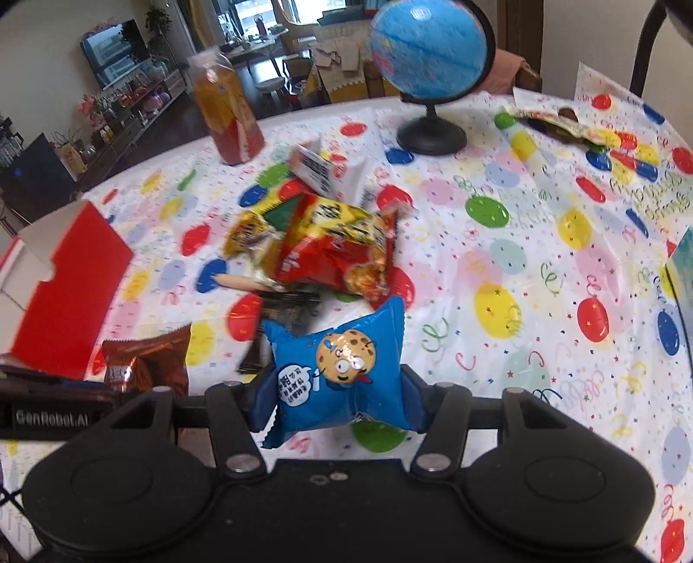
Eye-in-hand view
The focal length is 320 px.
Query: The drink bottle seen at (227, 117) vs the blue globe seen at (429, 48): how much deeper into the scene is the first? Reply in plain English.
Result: Looks like 13.5 centimeters.
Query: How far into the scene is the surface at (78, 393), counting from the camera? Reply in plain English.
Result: Depth: 9.7 centimeters.
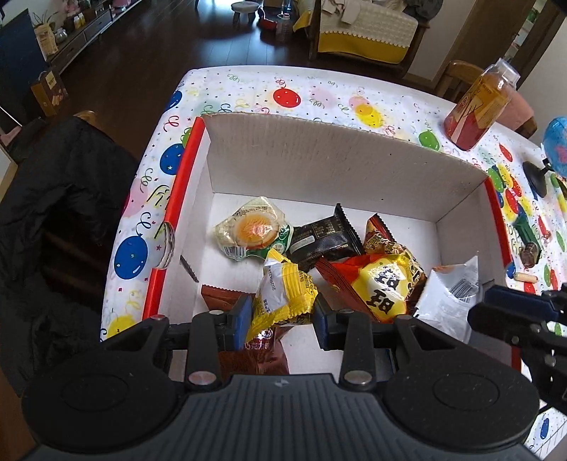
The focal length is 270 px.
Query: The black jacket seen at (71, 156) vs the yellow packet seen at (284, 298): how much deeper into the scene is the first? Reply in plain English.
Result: Looks like 14.7 centimeters.
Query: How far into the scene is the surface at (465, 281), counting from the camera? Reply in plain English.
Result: Depth: 19.4 centimeters.
